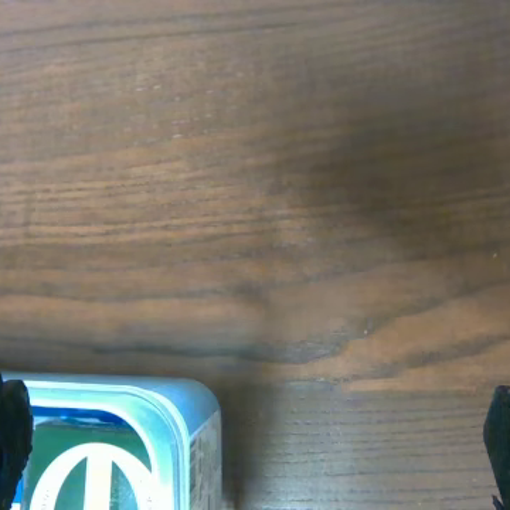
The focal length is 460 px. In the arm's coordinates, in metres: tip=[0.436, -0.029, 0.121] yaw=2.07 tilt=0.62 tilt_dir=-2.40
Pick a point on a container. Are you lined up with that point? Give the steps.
Container: pixel (102, 444)
Spot straight below the gripper: (303, 371)
Error right in the picture ~ -0.071 m
Error up in the picture ~ -0.024 m
Picture right, in the arm's axes = (cos(yaw), sin(yaw)) = (cos(2.07), sin(2.07)) = (-0.479, 0.878)
Picture up, in the arm's axes = (-sin(yaw), cos(yaw)) = (-0.878, -0.479)
Move = error right * picture right + error up * picture up = -0.071 * (-0.479, 0.878) + (-0.024) * (-0.878, -0.479) = (0.055, -0.051) m
Target = tip + move = (0.436, -0.029) + (0.055, -0.051) = (0.491, -0.080) m
Distance to move = sqrt(0.055**2 + (-0.051)**2) = 0.075 m
Lined up (within 0.02 m)? 0.075 >= 0.02, so no
